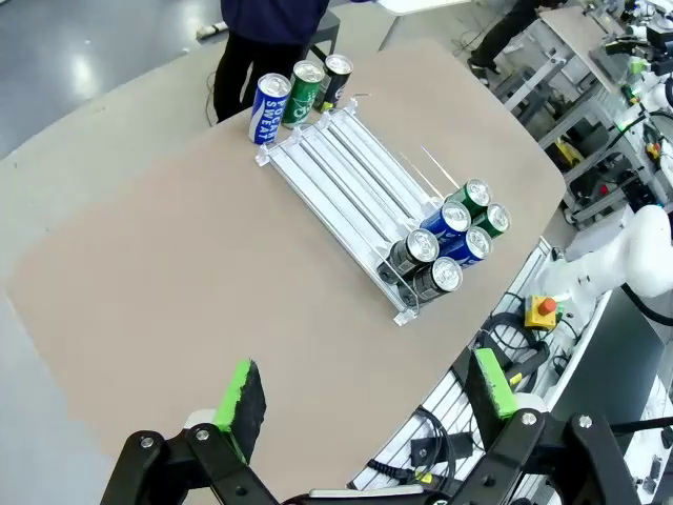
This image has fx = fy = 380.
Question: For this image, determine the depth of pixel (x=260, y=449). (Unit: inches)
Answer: 19.4 in.

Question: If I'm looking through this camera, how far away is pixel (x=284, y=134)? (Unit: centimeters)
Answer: 67.5 cm.

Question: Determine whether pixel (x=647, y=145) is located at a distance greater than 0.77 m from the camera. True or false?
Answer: True.

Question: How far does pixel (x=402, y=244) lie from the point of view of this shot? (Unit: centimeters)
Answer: 55.0 cm.

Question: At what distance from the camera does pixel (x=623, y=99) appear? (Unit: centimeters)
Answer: 159.6 cm.

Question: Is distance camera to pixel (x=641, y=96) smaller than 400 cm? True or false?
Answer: True.

